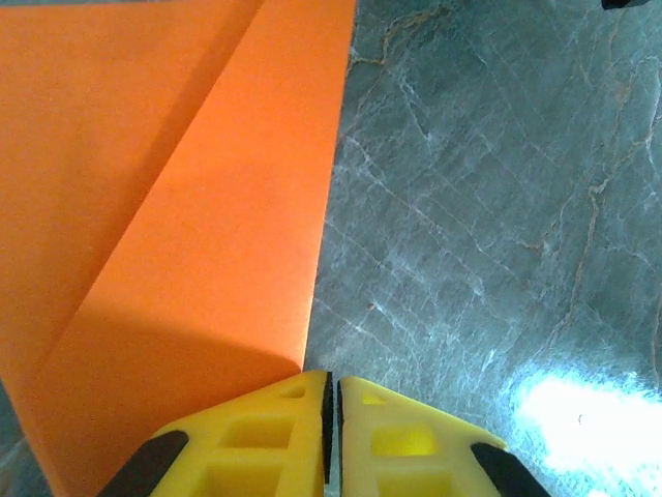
Q: Can you tell how far the spot at (471, 389) is from the camera?
A: approximately 11.9 cm
Q: Along the viewing direction, how far away is the spot at (187, 472)?
A: approximately 5.8 cm
Q: Camera-to-spot at (407, 230) range?
A: approximately 10.8 cm
Q: Say the depth of the spot at (464, 416).
A: approximately 11.8 cm
Q: Report the depth value at the spot at (553, 397).
A: approximately 13.8 cm
Q: Distance from the spot at (110, 212) to the spot at (187, 472)?
A: approximately 4.6 cm
Q: Camera distance of the spot at (110, 212)?
A: approximately 7.3 cm
